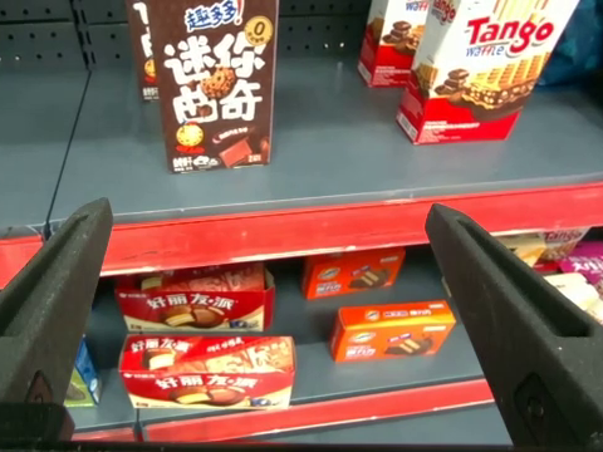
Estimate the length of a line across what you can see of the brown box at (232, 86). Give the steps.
Physical span ≈ 8.8 cm
Opposite edges: (158, 86), (273, 86)
Span in pixels = 273 − 158 = 115 px
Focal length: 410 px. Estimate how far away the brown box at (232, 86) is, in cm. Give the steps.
Distance from the camera = focal length × physical span ÷ span in pixels = 410 × 8.8 ÷ 115 = 31.4 cm
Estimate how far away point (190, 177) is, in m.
0.360
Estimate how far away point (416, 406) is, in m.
0.698
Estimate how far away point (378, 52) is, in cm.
47.5
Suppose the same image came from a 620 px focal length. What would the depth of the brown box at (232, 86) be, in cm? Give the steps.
Distance from the camera = focal length × physical span ÷ span in pixels = 620 × 8.8 ÷ 115 = 47.4 cm
